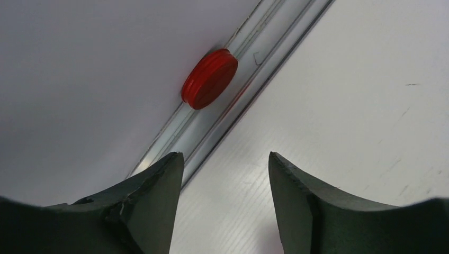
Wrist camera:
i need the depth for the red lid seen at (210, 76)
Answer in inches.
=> about 7.6 in
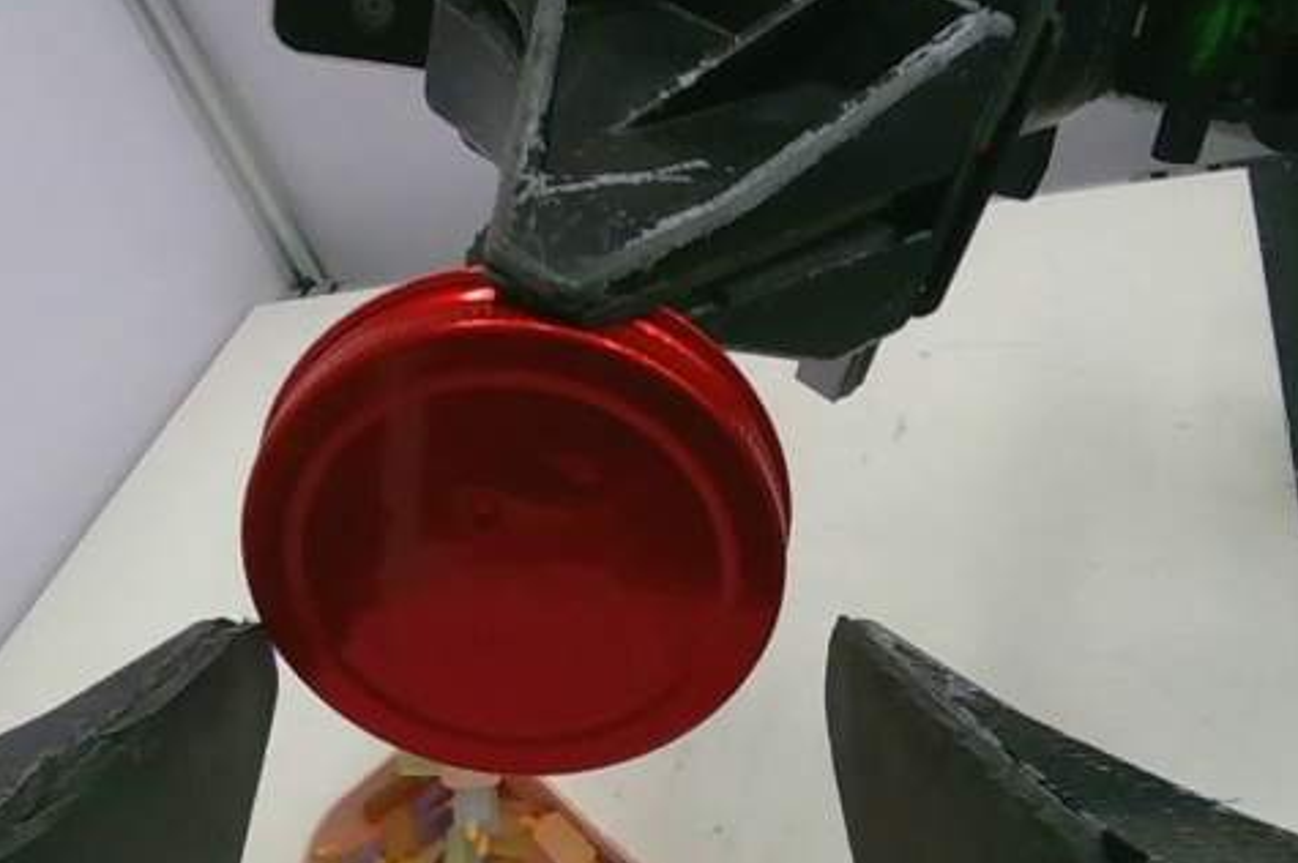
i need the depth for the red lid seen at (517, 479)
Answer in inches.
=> about 5.2 in
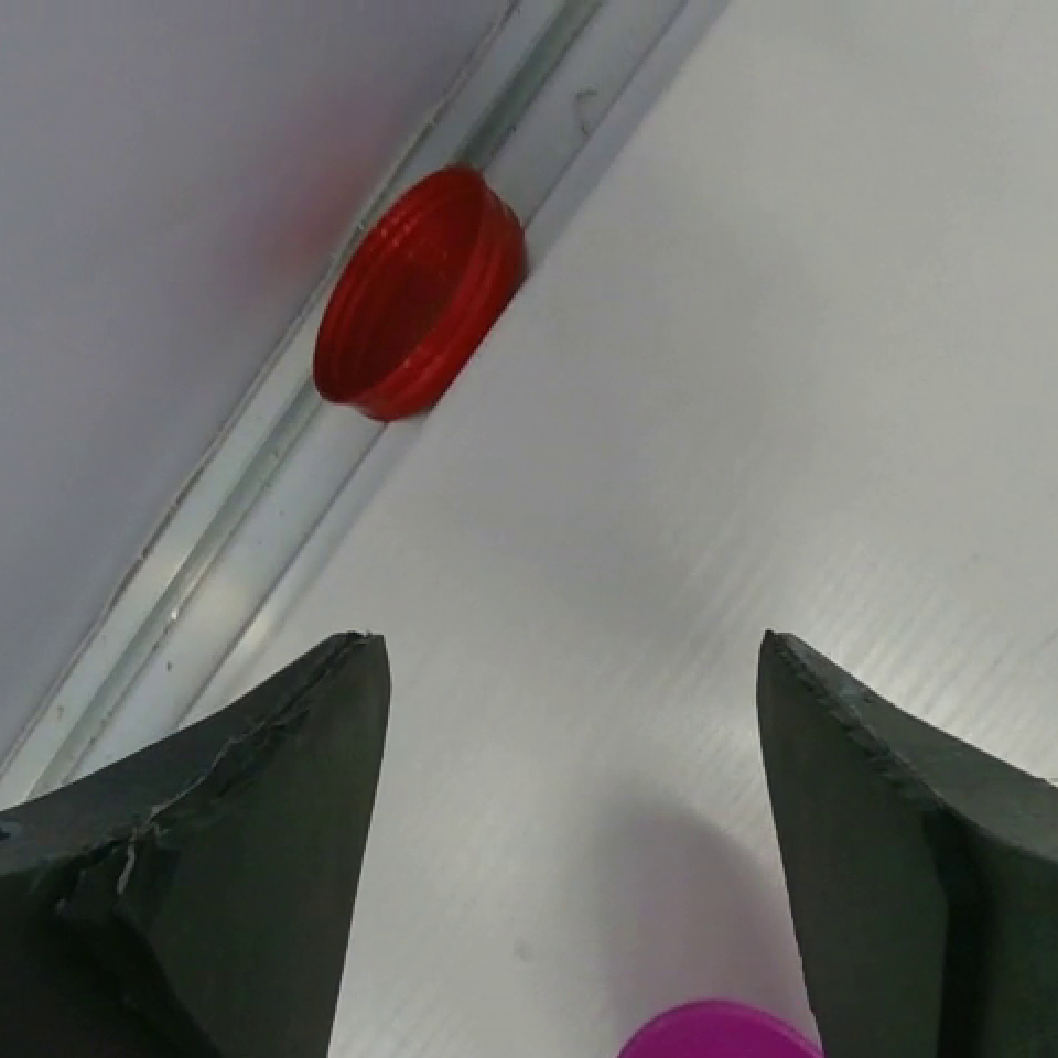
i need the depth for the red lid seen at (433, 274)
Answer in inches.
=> about 8.8 in
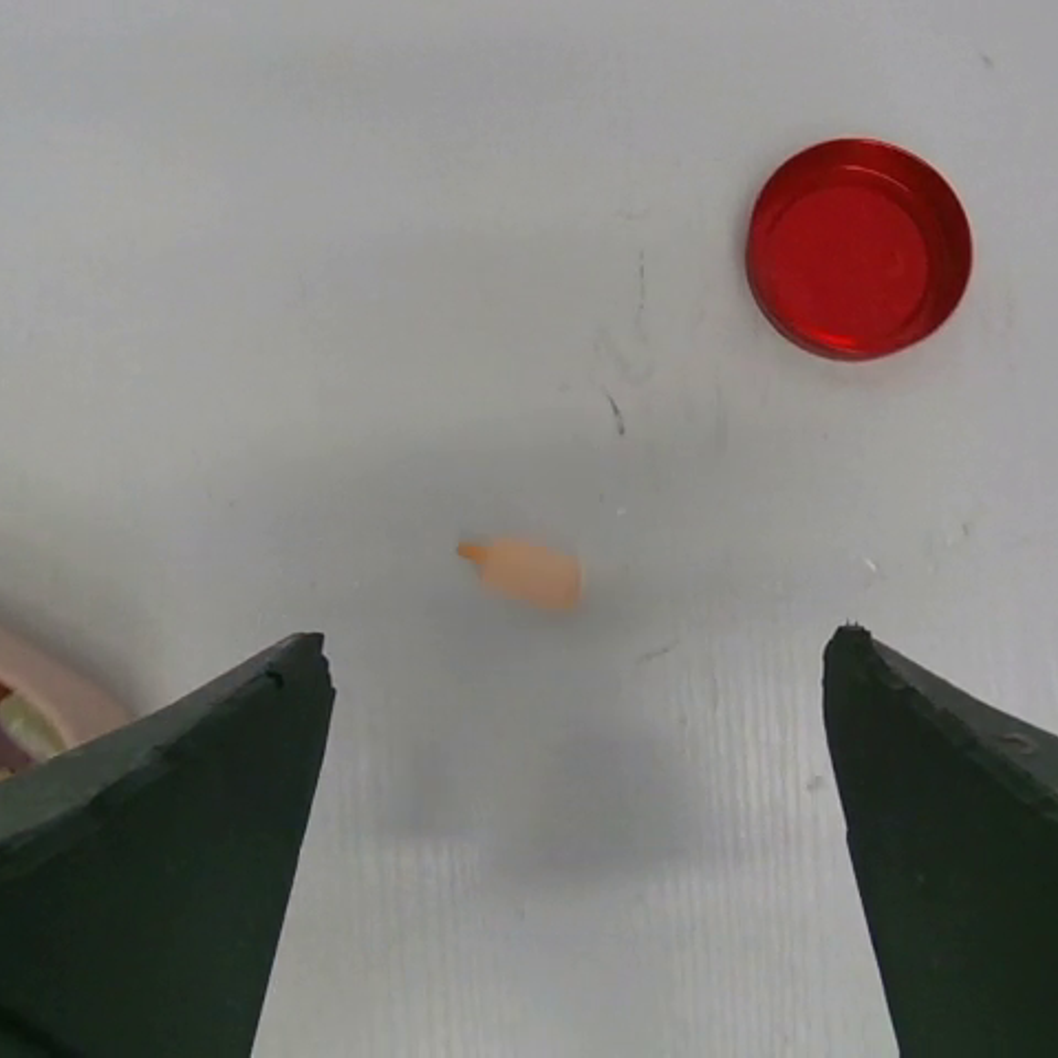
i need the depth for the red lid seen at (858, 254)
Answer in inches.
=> about 11.1 in
